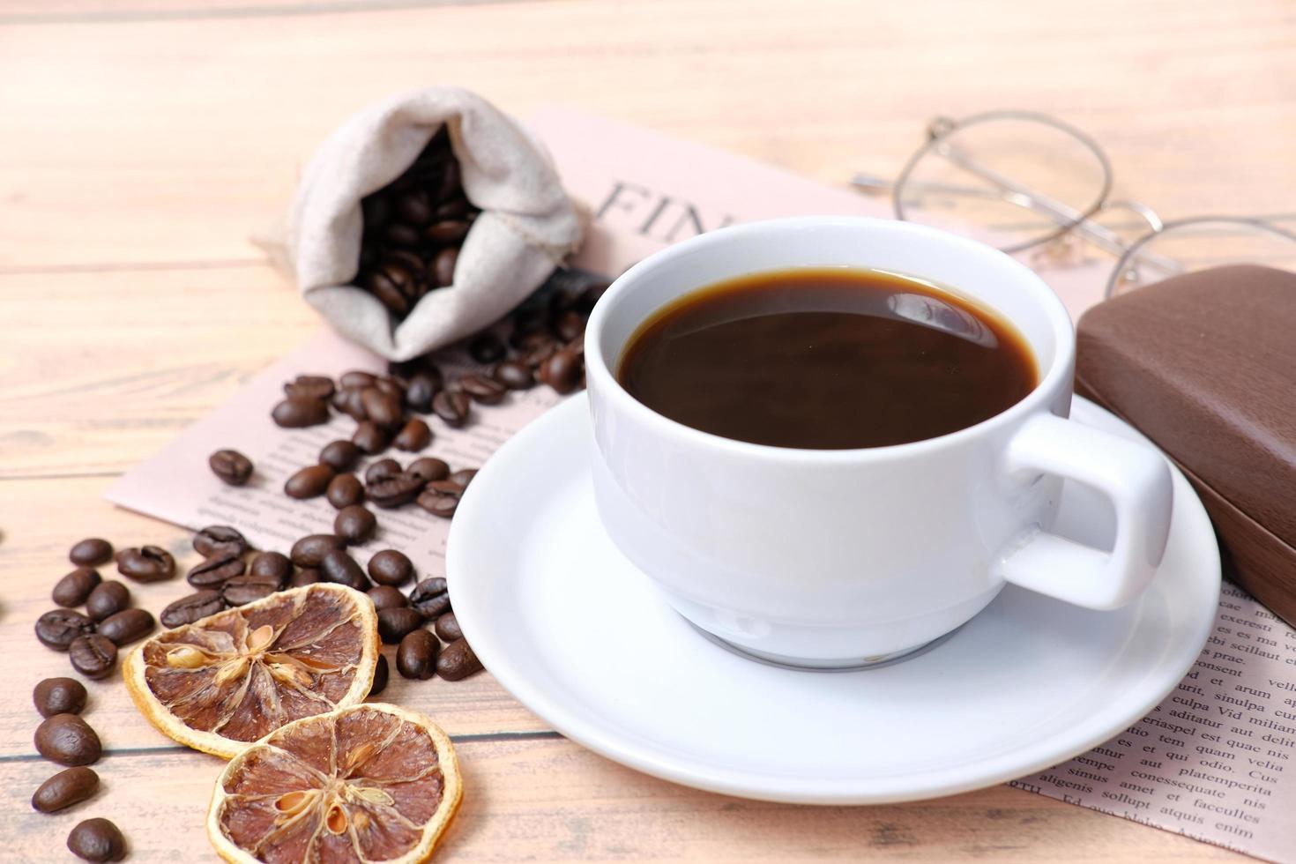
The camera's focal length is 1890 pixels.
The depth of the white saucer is 0.342 metres.
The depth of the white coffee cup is 0.318 metres.
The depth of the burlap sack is 0.496 metres.
